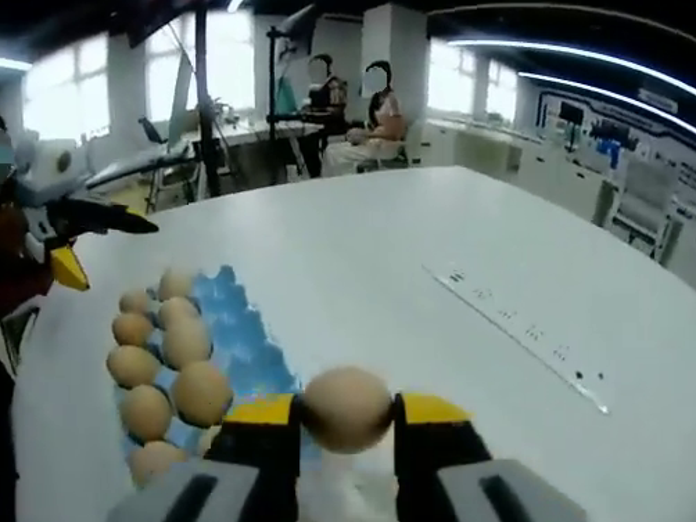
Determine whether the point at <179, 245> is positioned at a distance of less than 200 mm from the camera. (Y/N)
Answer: N
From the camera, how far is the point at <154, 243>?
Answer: 422 mm
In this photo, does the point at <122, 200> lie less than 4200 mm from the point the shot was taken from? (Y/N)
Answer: Y
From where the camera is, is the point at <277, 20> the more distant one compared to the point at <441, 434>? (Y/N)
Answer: Y
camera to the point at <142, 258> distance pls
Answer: 380 mm
